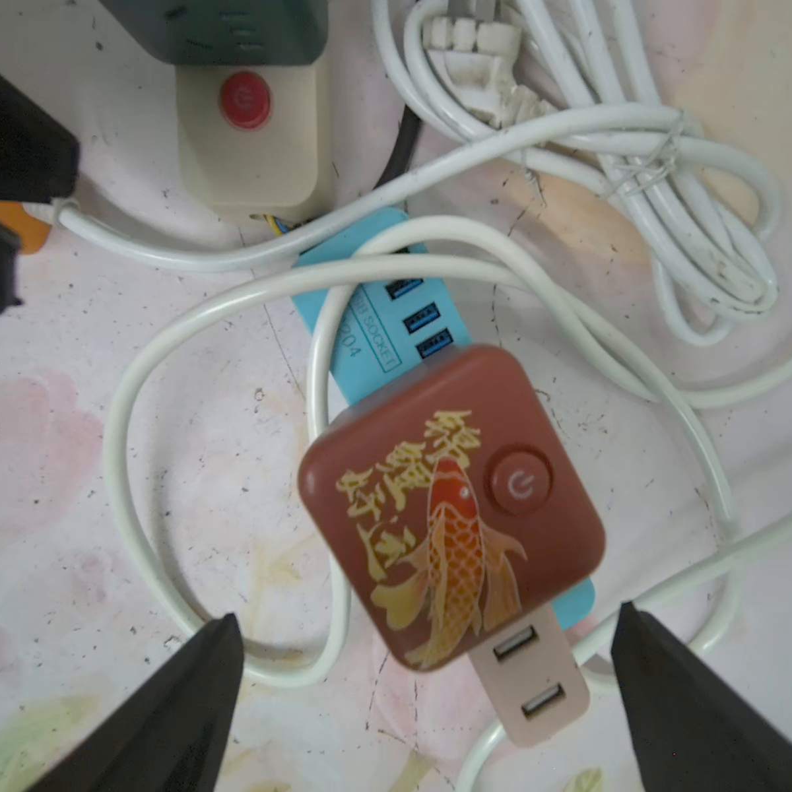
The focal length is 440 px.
fingertip plane to the beige power strip seen at 255,144 - 0.10m
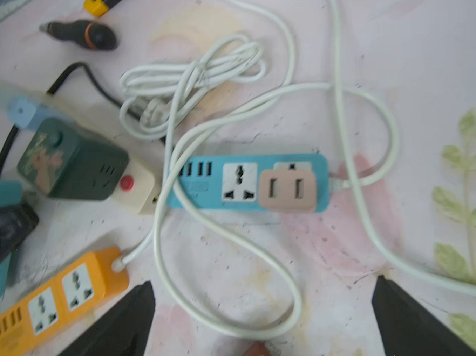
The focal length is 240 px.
fingertip plane to the blue power strip seen at 219,180 - 0.13m
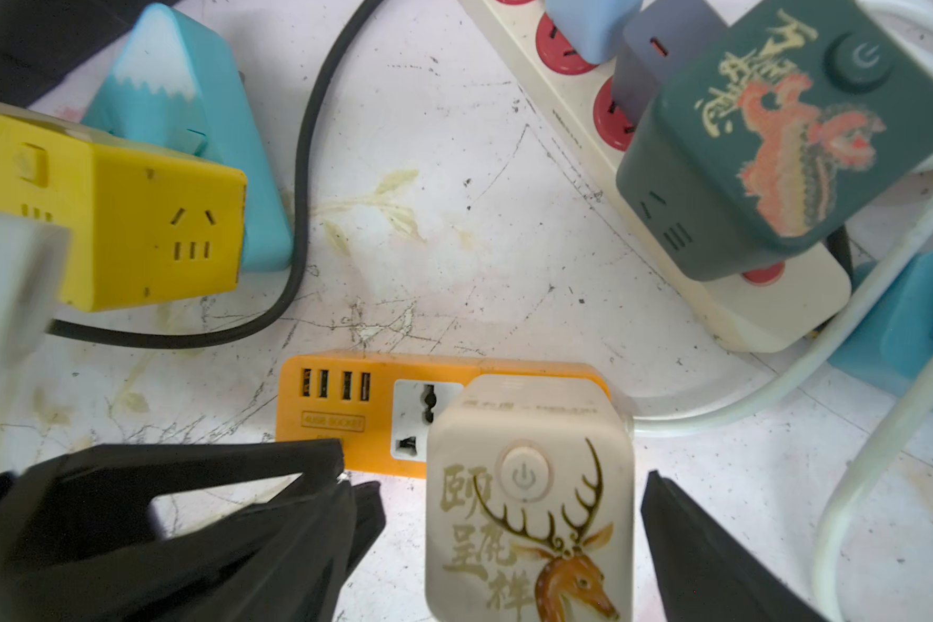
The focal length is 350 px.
fingertip plane to the blue block seen at 171,99 - 0.15m
